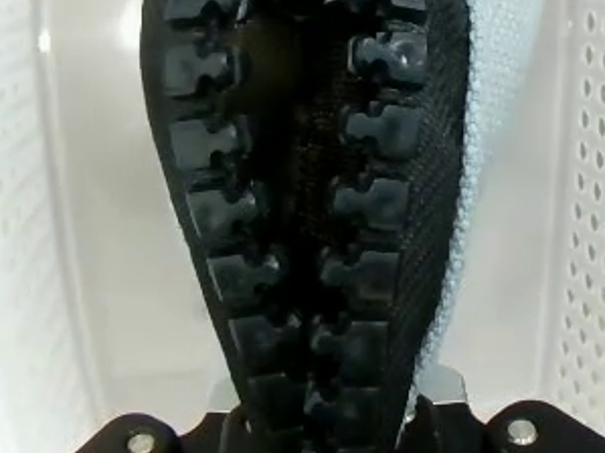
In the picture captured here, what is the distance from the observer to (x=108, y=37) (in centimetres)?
24.7

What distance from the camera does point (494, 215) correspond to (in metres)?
0.253

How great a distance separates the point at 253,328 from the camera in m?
0.087

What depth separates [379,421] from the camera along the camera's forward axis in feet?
0.277

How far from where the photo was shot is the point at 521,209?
0.825 ft

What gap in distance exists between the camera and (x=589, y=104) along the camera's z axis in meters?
0.233

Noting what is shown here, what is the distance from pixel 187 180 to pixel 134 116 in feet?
0.601

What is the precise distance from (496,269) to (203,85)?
0.196 m

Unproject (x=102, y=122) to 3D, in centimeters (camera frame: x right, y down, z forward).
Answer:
(-7.3, -3.6, 25.9)

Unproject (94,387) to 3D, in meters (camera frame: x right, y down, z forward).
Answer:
(-0.086, 0.066, 0.292)

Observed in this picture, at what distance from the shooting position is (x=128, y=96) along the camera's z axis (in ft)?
0.836

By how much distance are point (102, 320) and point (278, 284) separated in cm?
21.7

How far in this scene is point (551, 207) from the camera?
250 mm

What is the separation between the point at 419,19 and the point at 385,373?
4.0cm

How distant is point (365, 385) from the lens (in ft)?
0.271

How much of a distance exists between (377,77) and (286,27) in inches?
0.59

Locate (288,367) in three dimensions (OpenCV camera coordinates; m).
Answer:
(-0.002, 0.017, 0.089)
